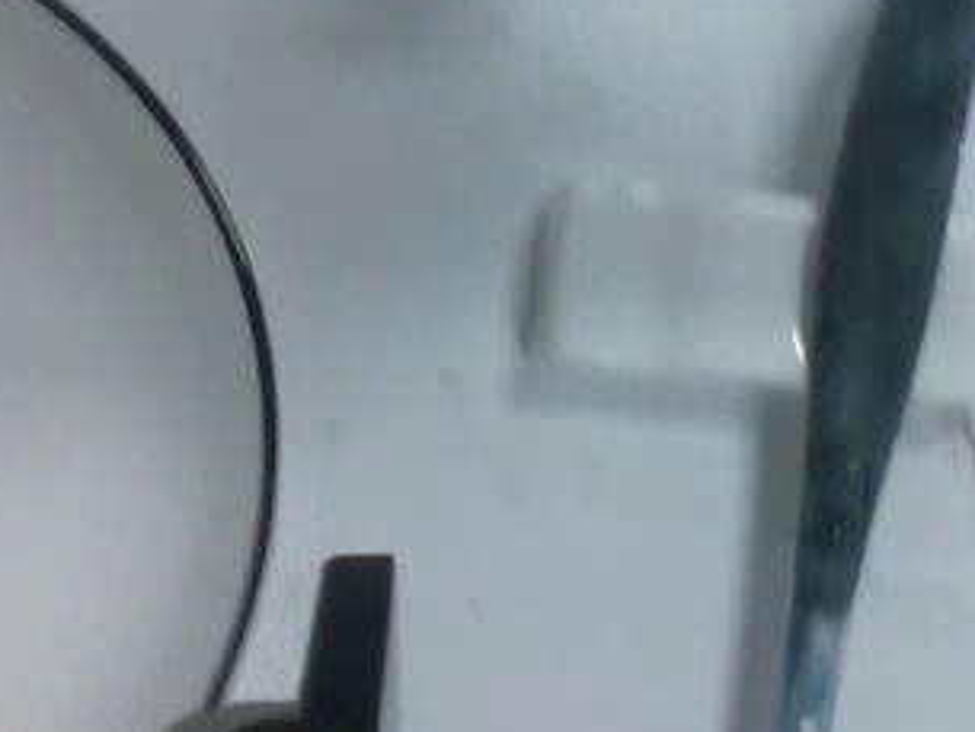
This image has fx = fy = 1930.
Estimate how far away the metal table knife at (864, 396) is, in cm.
28.9
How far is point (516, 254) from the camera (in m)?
0.315
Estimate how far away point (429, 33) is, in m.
0.320
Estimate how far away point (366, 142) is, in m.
0.316
